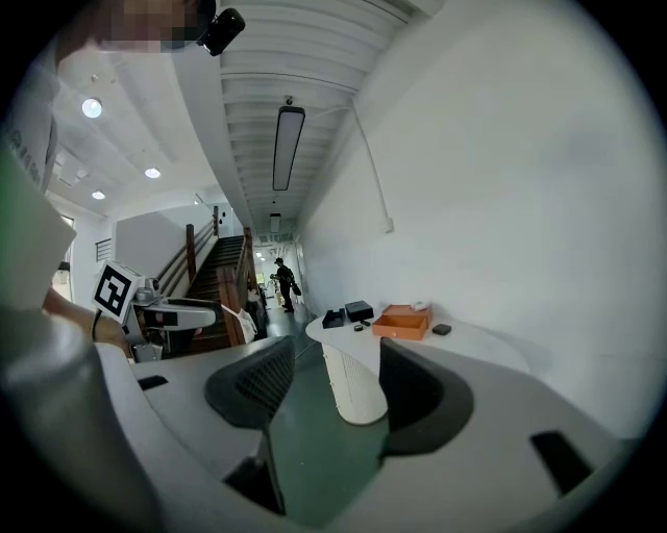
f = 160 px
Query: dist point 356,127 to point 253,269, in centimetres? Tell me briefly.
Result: Going straight from point 356,127 to point 253,269 covers 337.7 cm.
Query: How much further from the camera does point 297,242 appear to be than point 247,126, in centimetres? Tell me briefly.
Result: Seen from the camera, point 297,242 lies further off than point 247,126 by about 327.7 cm.
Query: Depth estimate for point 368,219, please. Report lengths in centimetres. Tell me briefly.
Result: The z-distance from the camera to point 368,219 is 122.3 cm.
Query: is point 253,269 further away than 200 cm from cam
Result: yes
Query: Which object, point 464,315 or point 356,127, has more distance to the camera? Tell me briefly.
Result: Looking at point 464,315 and point 356,127, the one further back is point 356,127.
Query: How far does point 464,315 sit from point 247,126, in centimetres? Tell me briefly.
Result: Going straight from point 247,126 to point 464,315 covers 223.0 cm.
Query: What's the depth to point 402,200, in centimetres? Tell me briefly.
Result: From the viewpoint of this photo, point 402,200 is 86.4 cm away.
